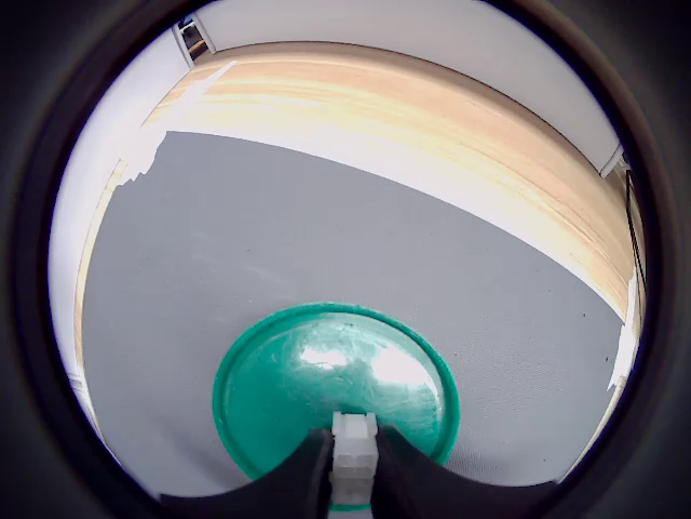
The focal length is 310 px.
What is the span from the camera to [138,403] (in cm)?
9.7

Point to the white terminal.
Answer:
(354, 456)

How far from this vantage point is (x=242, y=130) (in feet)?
0.414

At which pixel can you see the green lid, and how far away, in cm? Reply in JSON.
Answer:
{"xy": [323, 378], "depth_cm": 9.2}

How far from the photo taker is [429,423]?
0.086 metres

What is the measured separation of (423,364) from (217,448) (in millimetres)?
91

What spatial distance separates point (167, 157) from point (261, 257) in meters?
0.097

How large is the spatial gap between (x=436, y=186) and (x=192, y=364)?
0.119 metres

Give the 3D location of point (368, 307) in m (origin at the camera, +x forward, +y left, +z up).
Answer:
(0.101, -0.007, -0.013)

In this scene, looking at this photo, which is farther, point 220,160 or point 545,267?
point 220,160

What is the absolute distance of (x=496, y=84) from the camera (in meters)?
0.110

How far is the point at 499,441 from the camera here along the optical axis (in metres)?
0.081

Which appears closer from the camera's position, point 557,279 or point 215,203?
point 557,279

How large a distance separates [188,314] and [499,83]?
19.0cm

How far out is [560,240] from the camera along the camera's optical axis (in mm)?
99

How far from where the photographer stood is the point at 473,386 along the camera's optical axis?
0.294 ft

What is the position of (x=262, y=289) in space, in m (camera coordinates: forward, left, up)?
(0.105, 0.030, -0.007)

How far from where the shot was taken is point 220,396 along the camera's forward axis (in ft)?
0.300
